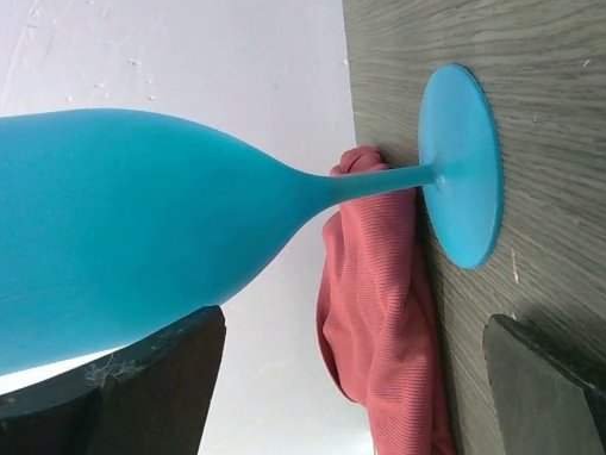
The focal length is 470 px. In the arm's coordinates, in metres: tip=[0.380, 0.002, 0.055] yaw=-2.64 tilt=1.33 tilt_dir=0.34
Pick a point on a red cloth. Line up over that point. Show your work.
Red cloth: at (358, 279)
Spot straight below the gripper: (354, 319)
Offset right in the picture: about -0.098 m
Offset up in the picture: about -0.076 m (measured parallel to the ground, though from here the point appears above the landing spot)
Picture right, in the arm's axes = (cos(yaw), sin(yaw)) = (cos(-2.64), sin(-2.64)) = (-0.877, -0.481)
Picture up, in the arm's axes = (-sin(yaw), cos(yaw)) = (0.481, -0.877)
Move = offset right * picture right + offset up * picture up = -0.098 * (-0.877, -0.481) + (-0.076) * (0.481, -0.877) = (0.049, 0.114) m
Goal = tip + move = (0.380, 0.002) + (0.049, 0.114) = (0.429, 0.116) m
Distance to move = sqrt(0.049^2 + 0.114^2) = 0.124 m
Lined up to begin with (within 0.02 m)? 0.124 >= 0.02, so no
